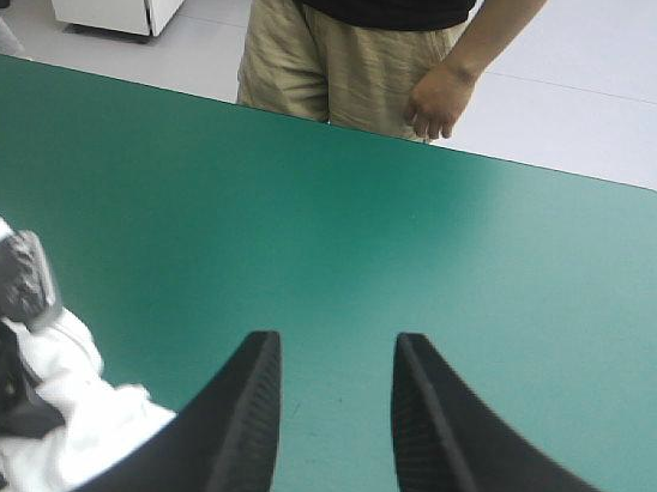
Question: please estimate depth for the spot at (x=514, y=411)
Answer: 52.3 centimeters

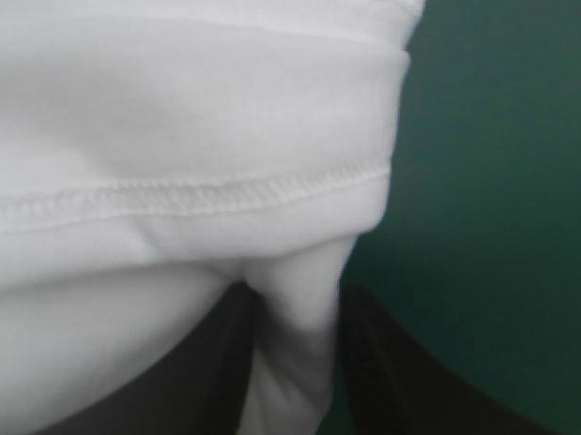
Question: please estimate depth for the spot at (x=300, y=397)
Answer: 12.6 centimeters

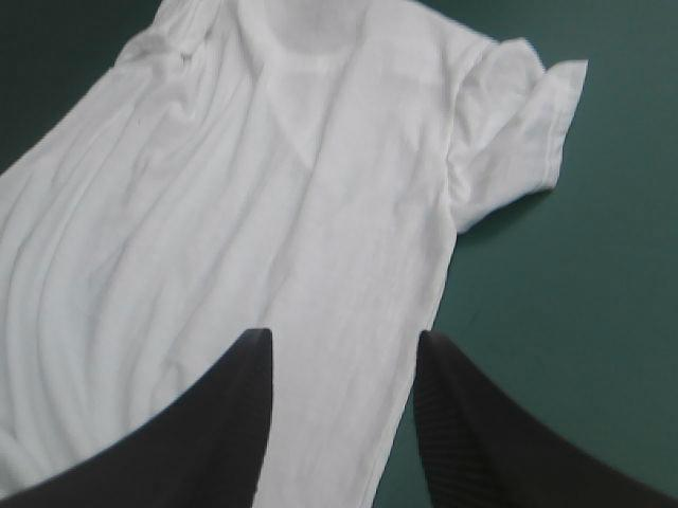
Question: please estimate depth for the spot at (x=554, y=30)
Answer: 51.4 centimeters

